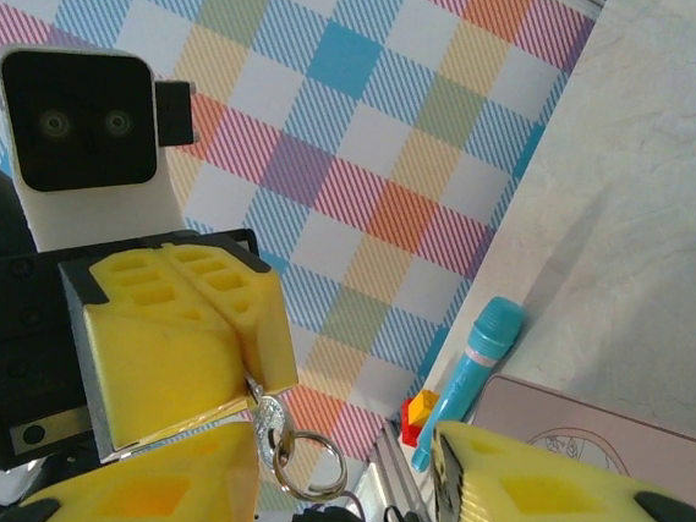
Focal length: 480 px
[INFO] distance between pixel (115, 476) and the small red-and-yellow block at (418, 412) (meters): 0.568
[INFO] farther from lens, the teal pen at (470, 373) or pixel (415, 279): pixel (415, 279)
[INFO] pixel (415, 26)/the small red-and-yellow block at (418, 412) farther from lens: pixel (415, 26)
[INFO] pixel (484, 5) z-depth (meters): 0.718
